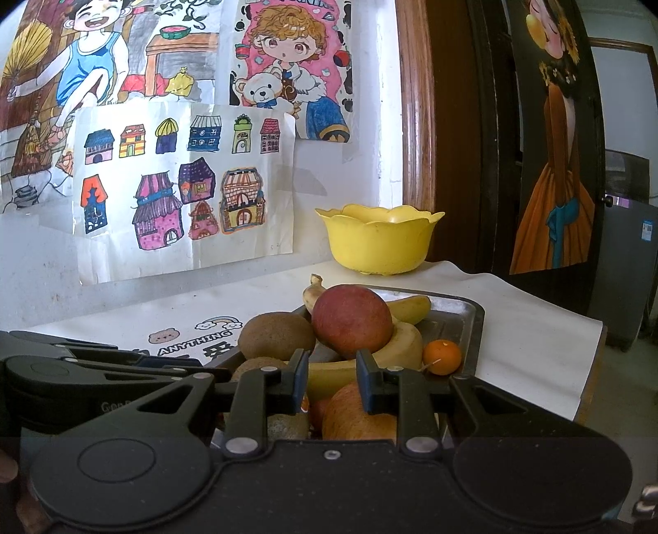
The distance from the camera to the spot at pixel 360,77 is 53.3 cm.
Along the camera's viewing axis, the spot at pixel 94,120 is 27.8 cm out.
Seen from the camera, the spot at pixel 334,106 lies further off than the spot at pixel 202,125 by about 13.3 cm.
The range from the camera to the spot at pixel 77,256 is 31.5 cm.
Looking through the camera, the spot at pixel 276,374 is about 9.9 cm away.
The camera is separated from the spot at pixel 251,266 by 49.8 cm.
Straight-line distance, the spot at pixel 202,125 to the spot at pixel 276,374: 43.0 cm.
